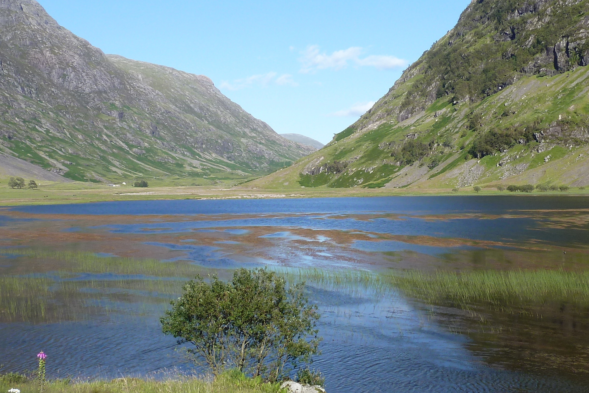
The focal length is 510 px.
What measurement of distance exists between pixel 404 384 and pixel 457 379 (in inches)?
109

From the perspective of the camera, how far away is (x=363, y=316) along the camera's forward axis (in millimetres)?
39030

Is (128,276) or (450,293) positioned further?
(128,276)

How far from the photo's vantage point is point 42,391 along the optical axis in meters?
15.0

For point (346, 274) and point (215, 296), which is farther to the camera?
point (346, 274)

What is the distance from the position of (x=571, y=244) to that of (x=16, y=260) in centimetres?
7083

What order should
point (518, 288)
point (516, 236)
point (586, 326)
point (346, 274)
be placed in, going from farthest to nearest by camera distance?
point (516, 236) > point (346, 274) > point (518, 288) > point (586, 326)

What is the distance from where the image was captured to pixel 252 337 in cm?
2686

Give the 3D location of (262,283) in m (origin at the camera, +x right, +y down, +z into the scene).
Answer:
(-1.55, 4.71, 28.17)

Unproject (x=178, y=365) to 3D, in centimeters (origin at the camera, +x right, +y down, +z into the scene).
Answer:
(-625, 949, 2985)

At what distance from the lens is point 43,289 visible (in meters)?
50.5

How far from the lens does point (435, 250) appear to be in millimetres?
66935

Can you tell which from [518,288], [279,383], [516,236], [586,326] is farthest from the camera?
[516,236]

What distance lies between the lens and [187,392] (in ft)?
64.4

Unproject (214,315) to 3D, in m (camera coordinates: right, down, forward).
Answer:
(-3.77, 5.93, 26.18)

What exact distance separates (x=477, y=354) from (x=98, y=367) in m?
21.3

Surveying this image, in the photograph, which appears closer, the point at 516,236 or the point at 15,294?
the point at 15,294

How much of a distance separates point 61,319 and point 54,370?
1110 cm

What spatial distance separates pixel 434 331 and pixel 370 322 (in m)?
4.98

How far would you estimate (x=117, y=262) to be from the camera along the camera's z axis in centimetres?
6552

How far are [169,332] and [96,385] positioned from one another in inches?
268

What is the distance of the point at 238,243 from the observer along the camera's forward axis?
267ft

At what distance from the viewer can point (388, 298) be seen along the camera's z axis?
4384 centimetres
